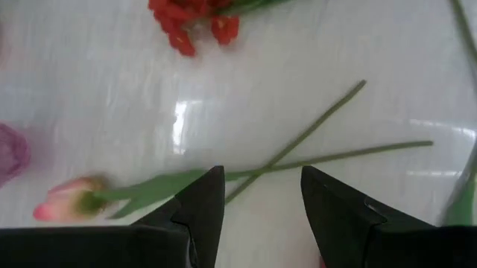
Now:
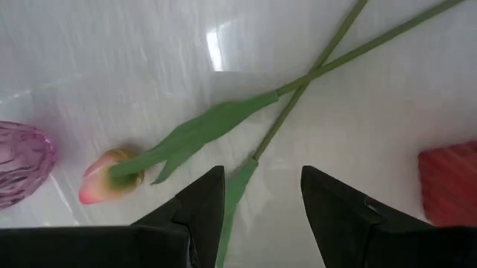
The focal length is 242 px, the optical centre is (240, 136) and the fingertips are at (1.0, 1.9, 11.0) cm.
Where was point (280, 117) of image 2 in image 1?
[235, 192]
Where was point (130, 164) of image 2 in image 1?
[99, 194]
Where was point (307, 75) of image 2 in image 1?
[260, 169]
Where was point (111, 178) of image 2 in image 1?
[78, 201]
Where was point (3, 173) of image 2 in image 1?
out of view
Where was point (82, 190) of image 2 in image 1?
[42, 206]
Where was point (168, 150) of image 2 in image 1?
[140, 192]
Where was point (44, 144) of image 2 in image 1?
[24, 154]
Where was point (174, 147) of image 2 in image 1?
[146, 191]
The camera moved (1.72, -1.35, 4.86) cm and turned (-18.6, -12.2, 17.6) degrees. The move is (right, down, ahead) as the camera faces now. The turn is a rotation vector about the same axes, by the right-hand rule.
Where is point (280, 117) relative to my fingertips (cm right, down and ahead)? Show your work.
Same point in image 1: (235, 192)
Lens distortion: small, but there's too little parallax to triangulate reliably
Estimated depth ≈ 15.4 cm
Right of the camera = (x − centre x) × depth ÷ focal length = (280 − 240) × 15.4 ÷ 242 = 2.5 cm
Down from the camera = (y − centre y) × depth ÷ focal length = (117 − 136) × 15.4 ÷ 242 = -1.2 cm
From the fingertips = (right, down, depth) − fingertips = (2.5, -1.2, 15.4) − (1.0, 1.9, 11.0) = (1.5, -3.1, 4.4) cm
Between the fingers? no
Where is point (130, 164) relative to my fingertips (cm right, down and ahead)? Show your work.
Same point in image 1: (99, 194)
Lens distortion: small
With the camera's turn undone = (99, 194) rotated by (18.6, 12.2, -17.6) degrees = (175, 141)
Shift in x = 175 − 130 = 45 px
Pixels from centre = 175 − 240 = -65 px
Depth = (focal length × move right − pixels from centre × move ahead) ÷ shift = (242 × 1.72 − (-65) × 4.86) ÷ 45 = (416.24 − (-315.9)) ÷ 45 = 732.14 ÷ 45 = 16.3 cm
Right of the camera = (x − centre x) × depth ÷ focal length = (130 − 240) × 16.3 ÷ 242 = -7.4 cm
Down from the camera = (y − centre y) × depth ÷ focal length = (164 − 136) × 16.3 ÷ 242 = 1.9 cm
From the fingertips = (right, down, depth) − fingertips = (-7.4, 1.9, 16.3) − (1.0, 1.9, 11.0) = (-8.4, 0.0, 5.3) cm
Between the fingers? no
